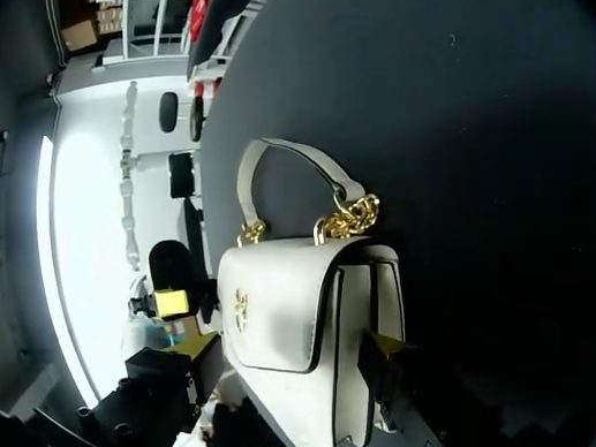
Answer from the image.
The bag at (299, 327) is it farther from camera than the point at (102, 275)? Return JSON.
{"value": false}

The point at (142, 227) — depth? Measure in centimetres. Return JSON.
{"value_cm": 206.4}

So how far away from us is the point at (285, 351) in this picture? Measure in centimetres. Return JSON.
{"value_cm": 10.8}

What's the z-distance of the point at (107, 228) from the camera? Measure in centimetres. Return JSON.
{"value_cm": 189.3}

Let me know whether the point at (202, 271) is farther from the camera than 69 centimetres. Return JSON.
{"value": true}

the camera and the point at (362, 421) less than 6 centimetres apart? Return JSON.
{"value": false}

